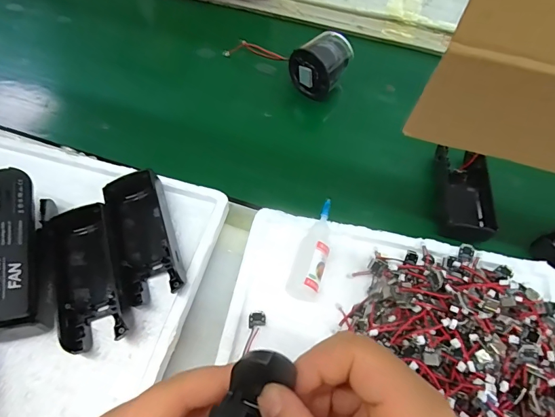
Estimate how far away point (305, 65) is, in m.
0.444
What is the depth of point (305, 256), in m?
0.308
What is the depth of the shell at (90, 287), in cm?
29.9
